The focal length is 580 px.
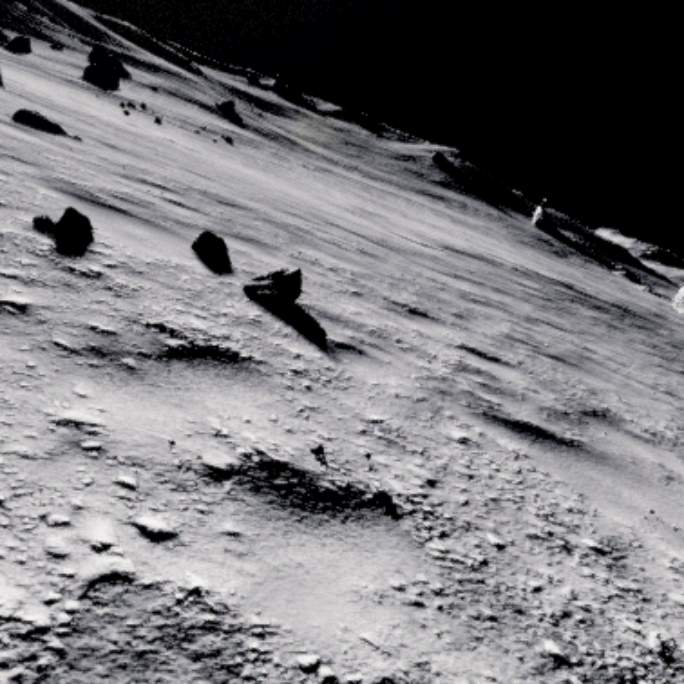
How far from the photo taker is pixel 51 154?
676 centimetres

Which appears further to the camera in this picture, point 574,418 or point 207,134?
point 207,134

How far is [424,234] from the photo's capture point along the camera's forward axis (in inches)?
827

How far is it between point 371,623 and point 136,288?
2417 mm

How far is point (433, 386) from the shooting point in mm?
4065

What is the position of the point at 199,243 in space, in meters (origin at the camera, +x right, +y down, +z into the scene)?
(-1.24, -0.88, 4.98)

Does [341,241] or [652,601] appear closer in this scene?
[652,601]

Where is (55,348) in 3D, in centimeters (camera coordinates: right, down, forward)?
(-113, 1, 232)

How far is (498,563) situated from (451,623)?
1.61ft

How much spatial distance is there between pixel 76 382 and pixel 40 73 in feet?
88.0

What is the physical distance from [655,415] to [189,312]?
567cm

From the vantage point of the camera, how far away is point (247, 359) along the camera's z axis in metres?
3.07

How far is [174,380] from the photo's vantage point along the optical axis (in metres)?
2.49

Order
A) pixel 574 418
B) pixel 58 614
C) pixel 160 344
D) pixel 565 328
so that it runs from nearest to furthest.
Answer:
pixel 58 614 < pixel 160 344 < pixel 574 418 < pixel 565 328

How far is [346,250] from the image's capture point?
380 inches

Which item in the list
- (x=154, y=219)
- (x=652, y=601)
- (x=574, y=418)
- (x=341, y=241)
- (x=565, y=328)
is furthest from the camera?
(x=565, y=328)

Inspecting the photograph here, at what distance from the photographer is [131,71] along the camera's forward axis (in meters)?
45.5

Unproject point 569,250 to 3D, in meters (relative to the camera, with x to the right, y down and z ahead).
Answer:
(25.85, -10.69, 64.83)

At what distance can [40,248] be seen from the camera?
3346 millimetres

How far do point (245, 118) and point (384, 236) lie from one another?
134 feet

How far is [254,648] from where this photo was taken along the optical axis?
54.7 inches

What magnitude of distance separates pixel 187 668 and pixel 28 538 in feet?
1.54
